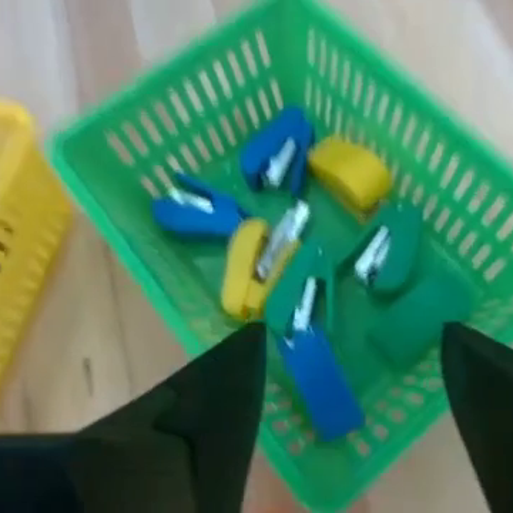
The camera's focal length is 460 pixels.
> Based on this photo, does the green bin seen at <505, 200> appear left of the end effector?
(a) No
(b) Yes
(a) No
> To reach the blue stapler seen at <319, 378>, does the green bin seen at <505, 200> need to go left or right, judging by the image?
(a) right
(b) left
(b) left
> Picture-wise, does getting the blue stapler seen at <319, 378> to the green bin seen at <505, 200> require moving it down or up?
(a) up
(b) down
(a) up
